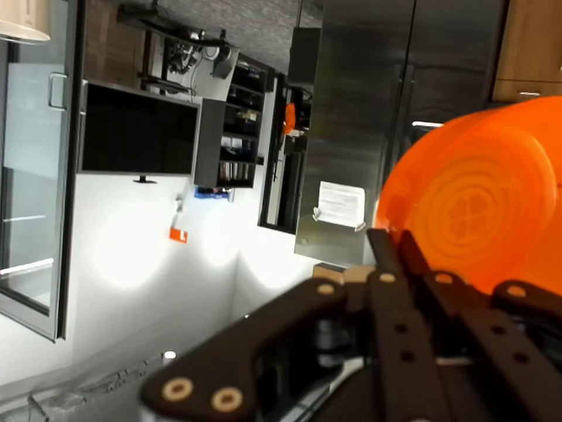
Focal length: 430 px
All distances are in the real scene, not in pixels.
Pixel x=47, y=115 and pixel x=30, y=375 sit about 1.90 metres from each other.
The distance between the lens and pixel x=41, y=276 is 3.12 metres.
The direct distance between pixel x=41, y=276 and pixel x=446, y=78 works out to 2.92 metres.
